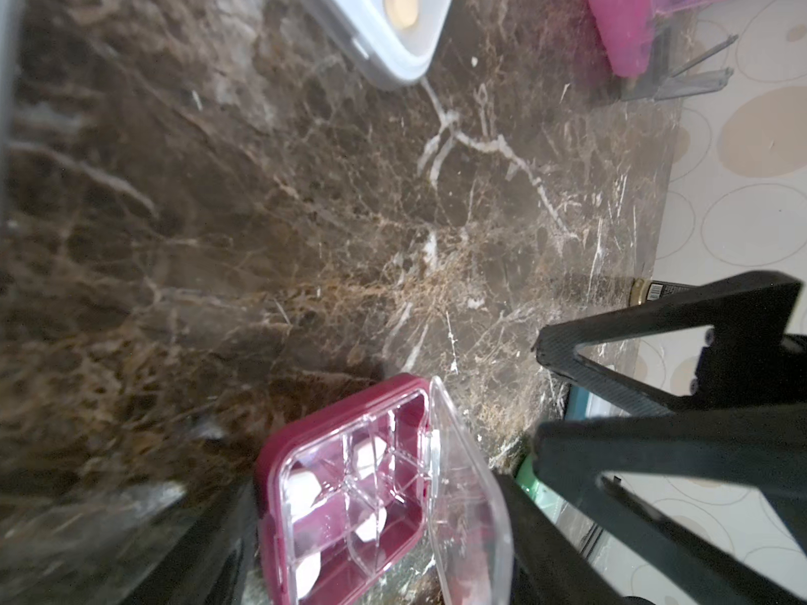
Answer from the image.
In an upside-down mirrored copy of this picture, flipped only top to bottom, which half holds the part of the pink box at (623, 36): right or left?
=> right
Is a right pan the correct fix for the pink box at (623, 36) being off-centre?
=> yes
